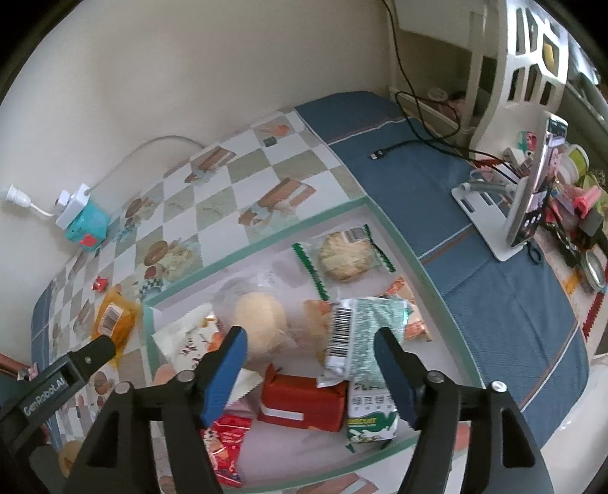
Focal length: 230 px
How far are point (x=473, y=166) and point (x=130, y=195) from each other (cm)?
Estimated: 65.3 cm.
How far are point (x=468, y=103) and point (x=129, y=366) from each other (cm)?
Estimated: 66.2 cm.
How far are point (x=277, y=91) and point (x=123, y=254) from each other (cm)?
Estimated: 42.3 cm.
